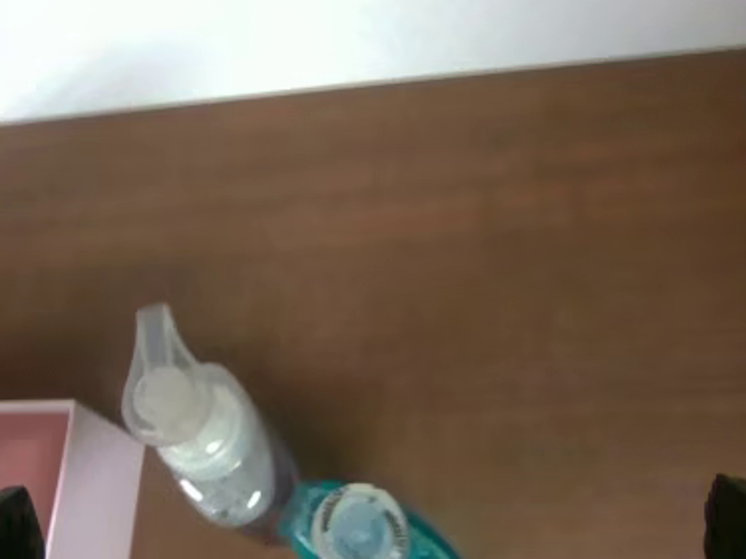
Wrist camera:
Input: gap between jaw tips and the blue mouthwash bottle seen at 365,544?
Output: around 12.4 cm
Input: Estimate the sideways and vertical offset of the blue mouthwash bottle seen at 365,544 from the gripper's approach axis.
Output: right by 0.5 cm and down by 9.1 cm
